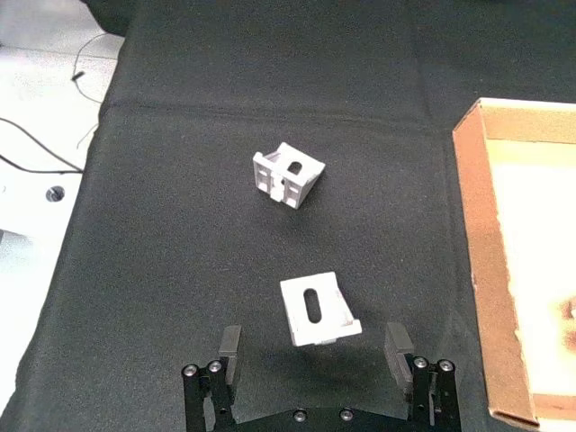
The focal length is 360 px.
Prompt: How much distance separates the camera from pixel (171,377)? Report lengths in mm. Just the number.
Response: 205

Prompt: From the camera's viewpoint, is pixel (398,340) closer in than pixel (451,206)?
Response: Yes

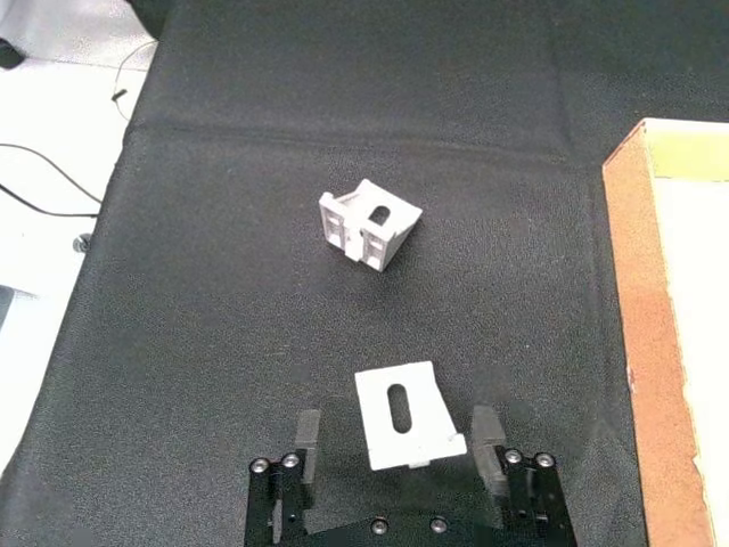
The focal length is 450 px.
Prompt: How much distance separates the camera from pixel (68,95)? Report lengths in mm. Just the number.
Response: 1036

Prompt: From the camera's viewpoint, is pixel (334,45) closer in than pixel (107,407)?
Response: No

